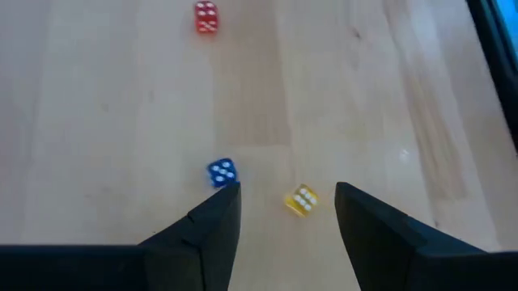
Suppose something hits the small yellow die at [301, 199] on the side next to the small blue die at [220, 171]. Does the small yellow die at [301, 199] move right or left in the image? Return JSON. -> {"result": "right"}
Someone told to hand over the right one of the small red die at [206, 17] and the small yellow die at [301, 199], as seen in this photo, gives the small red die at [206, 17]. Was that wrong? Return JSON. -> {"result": "yes"}
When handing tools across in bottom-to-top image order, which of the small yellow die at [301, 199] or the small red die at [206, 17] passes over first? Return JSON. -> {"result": "the small yellow die"}
